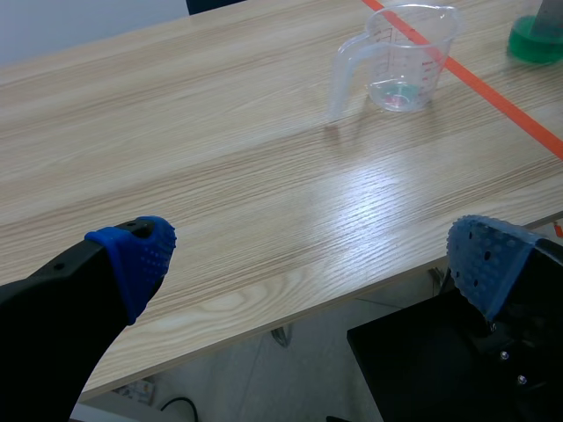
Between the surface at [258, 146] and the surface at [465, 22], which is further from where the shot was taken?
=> the surface at [465, 22]
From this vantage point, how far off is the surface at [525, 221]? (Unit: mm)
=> 298 millimetres
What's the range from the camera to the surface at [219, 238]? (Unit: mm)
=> 325 millimetres
